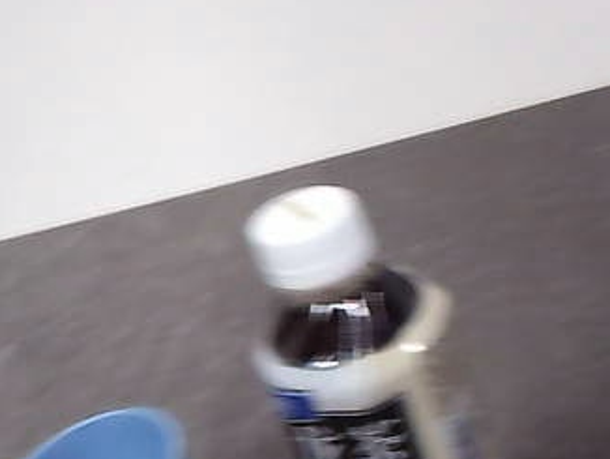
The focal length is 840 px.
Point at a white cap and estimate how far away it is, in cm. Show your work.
Pixel: (307, 236)
Opposite edges: (254, 260), (366, 216)
Size in the image = √((366 − 254)² + (260 − 216)²) = 120 px
Real size ≈ 3.4 cm
Depth = focal length × real size ÷ size in the image = 840 × 3.4 ÷ 120 = 23.8 cm
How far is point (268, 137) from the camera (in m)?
0.771
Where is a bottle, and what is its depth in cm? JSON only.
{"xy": [358, 362], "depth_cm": 23.6}
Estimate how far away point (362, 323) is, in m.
0.238
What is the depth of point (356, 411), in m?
0.240
